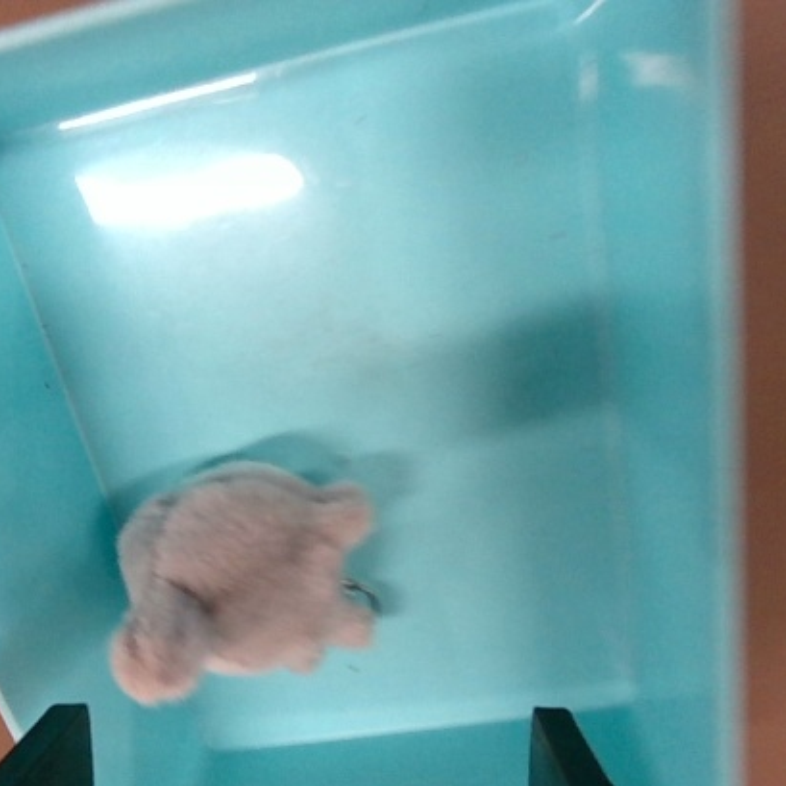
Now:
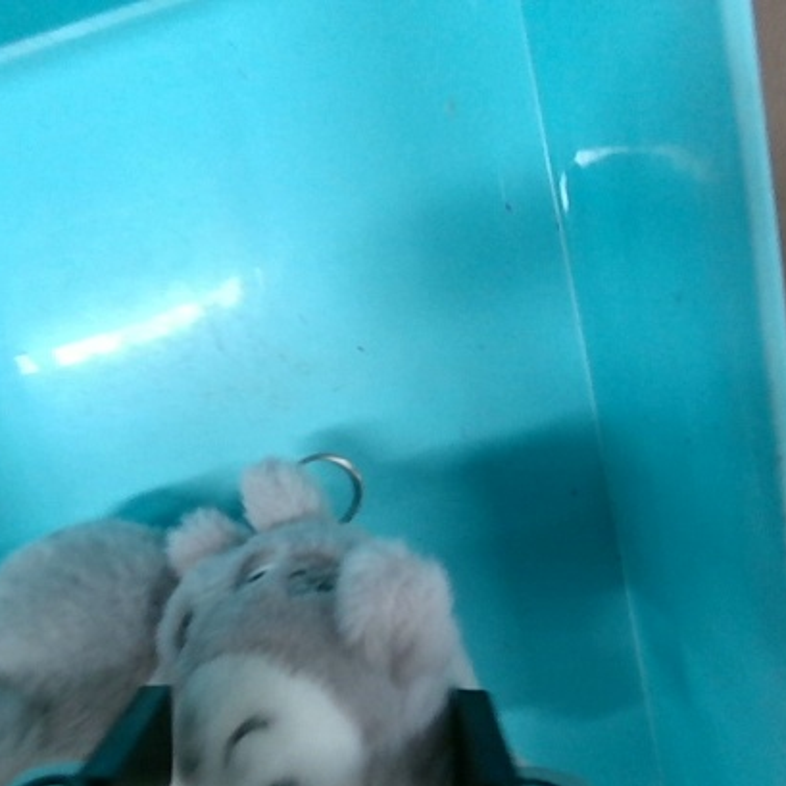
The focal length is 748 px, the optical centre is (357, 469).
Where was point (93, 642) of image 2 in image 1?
[251, 565]
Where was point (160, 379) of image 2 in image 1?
[291, 358]
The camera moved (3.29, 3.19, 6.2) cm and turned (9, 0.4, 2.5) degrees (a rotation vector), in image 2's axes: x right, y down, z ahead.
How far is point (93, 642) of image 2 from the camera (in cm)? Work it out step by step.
Match in image 1: (251, 565)
Lens distortion: small
Corrected for the turn = (251, 565) rotated by (-9, -0.4, -2.5) degrees = (249, 693)
Parallax in x = 249 − 93 = 156 px
Pixels from centre = 249 − 357 = -108 px
Depth = (focal length × move right − pixels from centre × move ahead) ÷ parallax = (748 × 3.29 − (-108) × 6.2) ÷ 156 = (2460.92 − (-669.6)) ÷ 156 = 3130.52 ÷ 156 = 20.1 cm
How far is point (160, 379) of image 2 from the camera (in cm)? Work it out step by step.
Match in image 1: (291, 358)
Lens distortion: small
Corrected for the turn = (291, 358) rotated by (-9, -0.4, -2.5) degrees = (284, 479)
Parallax in x = 284 − 160 = 124 px
Pixels from centre = 284 − 357 = -73 px
Depth = (focal length × move right − pixels from centre × move ahead) ÷ parallax = (748 × 3.29 − (-73) × 6.2) ÷ 124 = (2460.92 − (-452.6)) ÷ 124 = 2913.52 ÷ 124 = 23.5 cm
